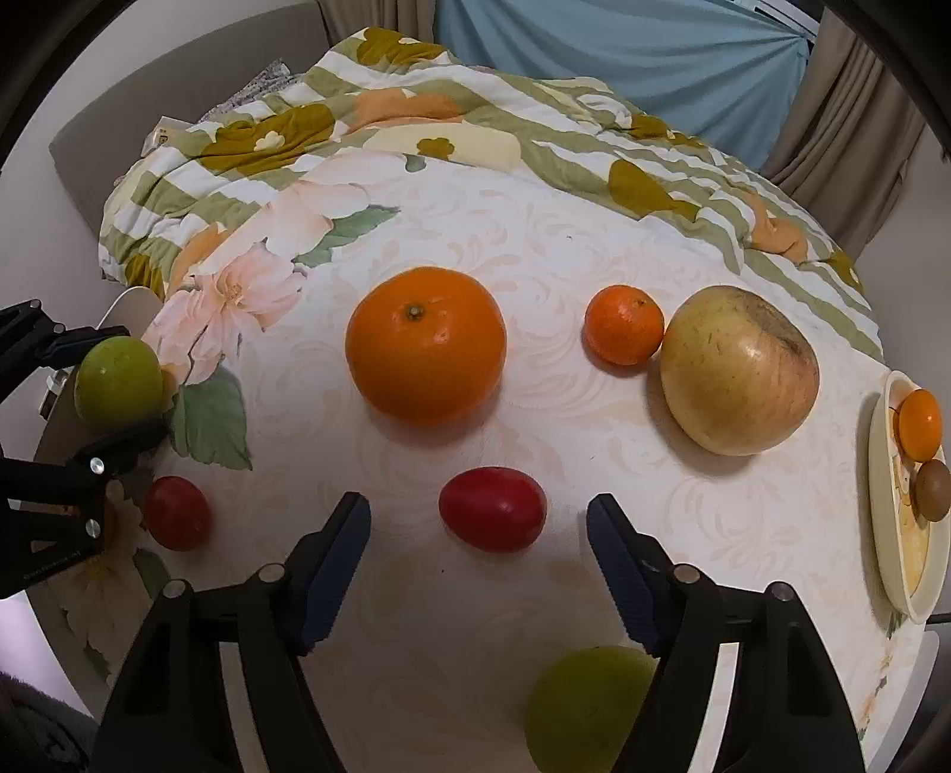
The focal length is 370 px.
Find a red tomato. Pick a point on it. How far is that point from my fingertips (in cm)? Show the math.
Where the fingertips would meet: pixel (479, 507), depth ≈ 12.9 cm
Red tomato: pixel (493, 508), depth ≈ 10.7 cm
Forward = object depth − fingertip depth = 10.7 − 12.9 = -2.2 cm
Right of the fingertips ≈ 0.4 cm
Down from the fingertips ≈ -0.6 cm
Distance = √(forward² + right² + down²) = √((-2.2)² + 0.4² + (-0.6)²) = 2.3 cm
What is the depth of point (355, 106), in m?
0.561
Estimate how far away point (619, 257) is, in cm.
19.1
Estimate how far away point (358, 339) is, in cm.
11.6
